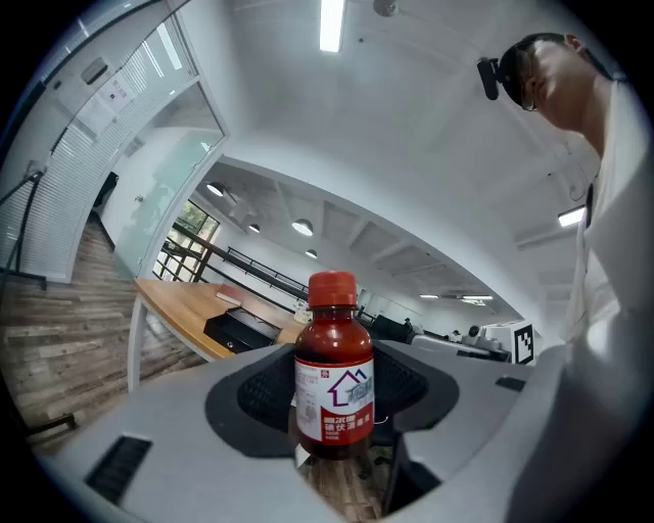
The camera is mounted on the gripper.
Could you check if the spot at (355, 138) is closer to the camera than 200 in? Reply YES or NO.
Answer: YES
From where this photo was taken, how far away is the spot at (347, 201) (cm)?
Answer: Approx. 176.7 cm
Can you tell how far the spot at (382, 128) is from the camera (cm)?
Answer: Approx. 179.9 cm
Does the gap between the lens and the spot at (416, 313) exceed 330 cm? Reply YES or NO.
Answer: YES
